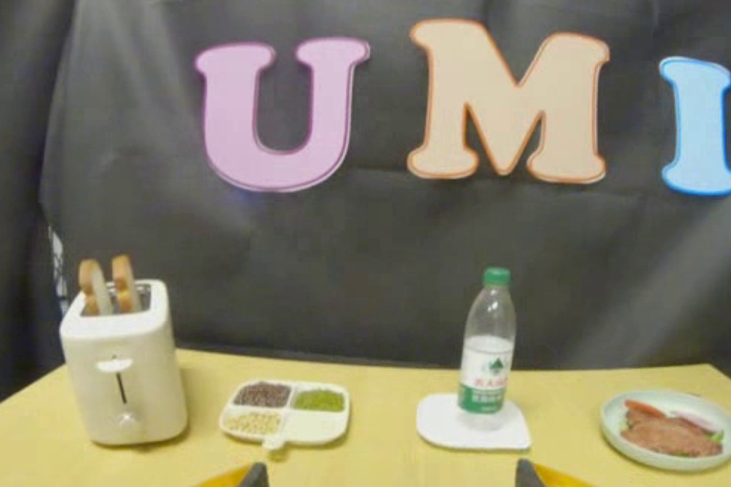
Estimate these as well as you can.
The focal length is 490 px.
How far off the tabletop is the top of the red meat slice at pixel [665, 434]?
Roughly 39 mm
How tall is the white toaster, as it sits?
Roughly 179 mm
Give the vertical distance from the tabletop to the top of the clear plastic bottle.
Roughly 224 mm
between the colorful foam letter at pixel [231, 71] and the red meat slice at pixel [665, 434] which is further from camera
The colorful foam letter
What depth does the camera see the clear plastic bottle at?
Roughly 560 mm
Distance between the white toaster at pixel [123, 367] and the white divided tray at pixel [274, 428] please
Roughly 197 mm
